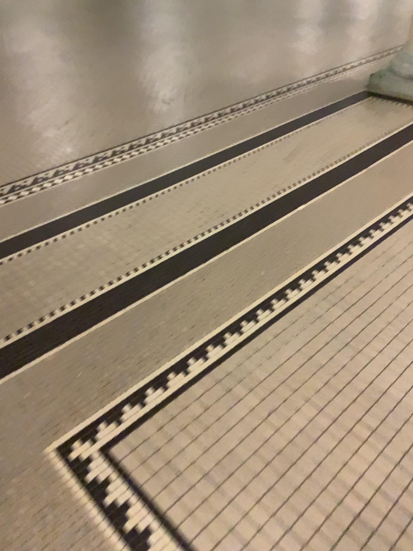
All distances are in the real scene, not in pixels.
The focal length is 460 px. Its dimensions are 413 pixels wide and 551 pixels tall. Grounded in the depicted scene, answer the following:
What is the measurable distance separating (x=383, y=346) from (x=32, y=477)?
1062 mm

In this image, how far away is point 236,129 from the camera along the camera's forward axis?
9.84 ft

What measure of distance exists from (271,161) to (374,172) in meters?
0.55

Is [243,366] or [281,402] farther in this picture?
[243,366]

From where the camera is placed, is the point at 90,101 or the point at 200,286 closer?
the point at 200,286

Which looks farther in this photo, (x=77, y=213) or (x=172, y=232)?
(x=77, y=213)

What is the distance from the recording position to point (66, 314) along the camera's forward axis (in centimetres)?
160

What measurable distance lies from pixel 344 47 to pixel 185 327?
13.0 ft

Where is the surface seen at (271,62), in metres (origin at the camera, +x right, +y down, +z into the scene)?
(0.61, -1.93, 4.26)

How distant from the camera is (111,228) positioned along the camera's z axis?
6.70 feet

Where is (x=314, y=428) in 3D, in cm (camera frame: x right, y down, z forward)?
(29, 42, 121)

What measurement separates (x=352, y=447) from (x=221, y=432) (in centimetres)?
34

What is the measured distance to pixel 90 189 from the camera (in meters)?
2.36

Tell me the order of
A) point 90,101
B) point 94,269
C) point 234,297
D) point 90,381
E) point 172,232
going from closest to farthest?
point 90,381 < point 234,297 < point 94,269 < point 172,232 < point 90,101

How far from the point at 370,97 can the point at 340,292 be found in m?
2.42

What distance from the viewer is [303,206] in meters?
2.17

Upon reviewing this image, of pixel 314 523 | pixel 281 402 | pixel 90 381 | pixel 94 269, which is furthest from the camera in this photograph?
pixel 94 269

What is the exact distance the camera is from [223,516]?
3.41ft

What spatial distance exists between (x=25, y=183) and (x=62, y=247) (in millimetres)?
732

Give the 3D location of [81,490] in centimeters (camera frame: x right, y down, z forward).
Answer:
(-30, 53, 109)

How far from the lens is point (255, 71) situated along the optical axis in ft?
13.5

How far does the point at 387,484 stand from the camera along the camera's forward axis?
1.09 metres

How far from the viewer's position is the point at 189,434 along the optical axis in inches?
47.6
